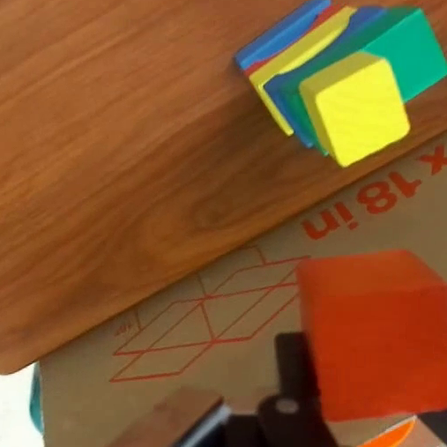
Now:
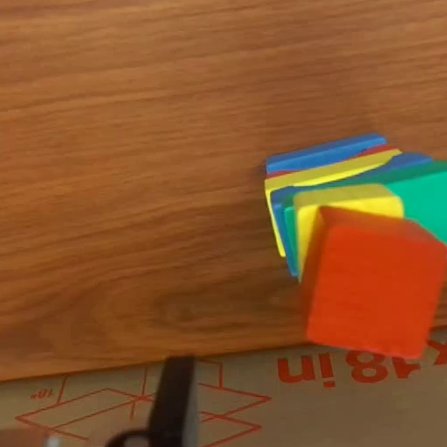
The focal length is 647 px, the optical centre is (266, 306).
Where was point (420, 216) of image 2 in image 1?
[397, 61]
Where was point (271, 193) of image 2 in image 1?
[263, 87]
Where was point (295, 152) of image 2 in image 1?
[256, 40]
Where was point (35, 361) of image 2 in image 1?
[109, 302]
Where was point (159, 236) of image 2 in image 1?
[169, 159]
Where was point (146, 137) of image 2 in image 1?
[127, 79]
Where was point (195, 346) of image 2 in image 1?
[234, 238]
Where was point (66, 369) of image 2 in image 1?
[137, 299]
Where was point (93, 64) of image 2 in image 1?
[58, 33]
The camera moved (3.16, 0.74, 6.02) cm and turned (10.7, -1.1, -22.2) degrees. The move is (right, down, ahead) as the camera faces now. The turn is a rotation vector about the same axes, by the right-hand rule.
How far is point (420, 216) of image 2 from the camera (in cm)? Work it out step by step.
Same point in image 1: (397, 61)
Lens distortion: small
Without the rotation = (397, 61) rotated by (-10.7, 1.1, 22.2) degrees = (461, 254)
Disparity in x = 461 - 420 = 41 px
Pixels from centre = 461 - 266 = 195 px
Depth = (focal length * move right - pixels from centre * move ahead) / disparity = (647 * 3.16 - 195 * 6.02) / 41 = (2044.52 - 1173.9) / 41 = 870.62 / 41 = 21.2 cm
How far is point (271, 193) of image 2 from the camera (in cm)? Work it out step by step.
Same point in image 1: (263, 87)
Lens distortion: small
Without the rotation = (263, 87) rotated by (-10.7, 1.1, 22.2) degrees = (332, 229)
Disparity in x = 332 - 271 = 61 px
Pixels from centre = 332 - 266 = 66 px
Depth = (focal length * move right - pixels from centre * move ahead) / disparity = (647 * 3.16 - 66 * 6.02) / 61 = (2044.52 - 397.32) / 61 = 1647.2 / 61 = 27.0 cm
